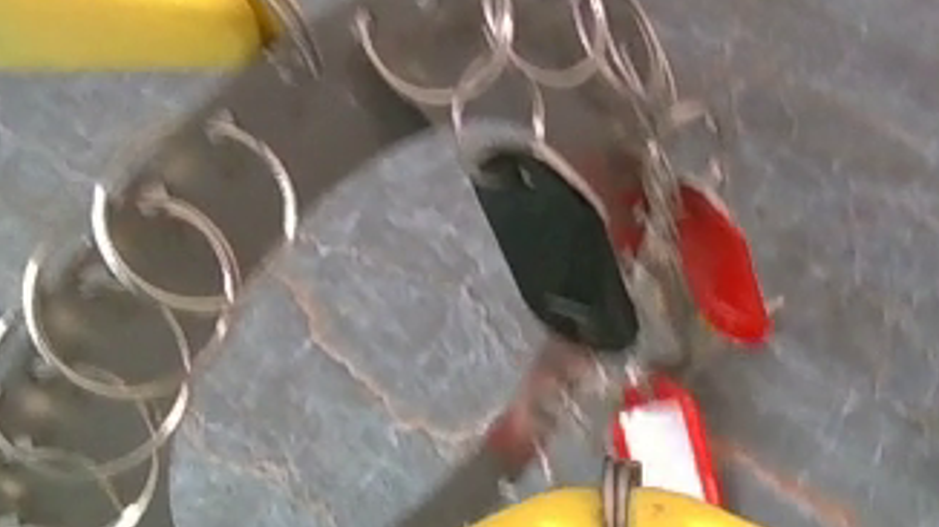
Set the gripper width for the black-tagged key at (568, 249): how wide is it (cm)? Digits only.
1.7

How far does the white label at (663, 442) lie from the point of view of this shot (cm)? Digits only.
26.7

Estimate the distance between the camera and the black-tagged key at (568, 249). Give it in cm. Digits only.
17.4

